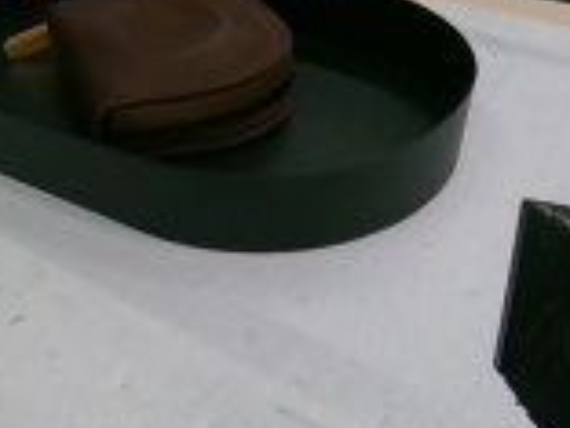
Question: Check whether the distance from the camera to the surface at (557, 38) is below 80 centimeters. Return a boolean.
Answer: true

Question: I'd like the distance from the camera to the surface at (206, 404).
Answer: about 20.2 centimeters

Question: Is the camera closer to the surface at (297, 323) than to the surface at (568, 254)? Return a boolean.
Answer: false

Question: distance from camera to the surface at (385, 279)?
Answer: about 24.5 centimeters

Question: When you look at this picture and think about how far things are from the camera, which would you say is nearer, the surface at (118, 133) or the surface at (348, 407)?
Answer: the surface at (348, 407)

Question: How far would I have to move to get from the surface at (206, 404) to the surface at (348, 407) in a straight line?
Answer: about 3.6 centimeters

